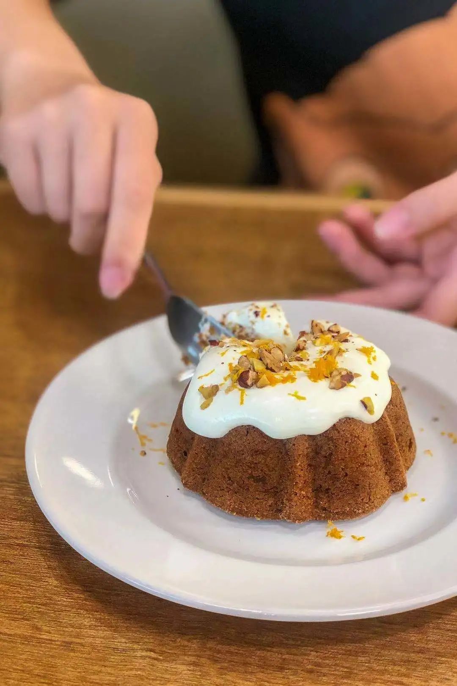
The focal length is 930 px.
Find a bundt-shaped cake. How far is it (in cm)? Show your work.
Position in the image: (293, 428)
Edge pixels: (171, 428), (410, 426)
Span in pixels = √((410 − 171)² + (428 − 426)²) = 239 px
Real span ≈ 9.6 cm
Distance = focal length × real span ÷ span in pixels = 930 × 9.6 ÷ 239 = 37.4 cm
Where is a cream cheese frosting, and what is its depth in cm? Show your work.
Position in the image: (290, 389)
Edge pixels: (187, 391), (388, 368)
Span in pixels = √((388 − 187)² + (391 − 368)²) = 202 px
Real span ≈ 8.1 cm
Distance = focal length × real span ÷ span in pixels = 930 × 8.1 ÷ 202 = 37.3 cm
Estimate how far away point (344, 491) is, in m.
0.374
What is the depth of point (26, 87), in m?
0.525
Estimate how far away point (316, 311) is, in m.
0.475
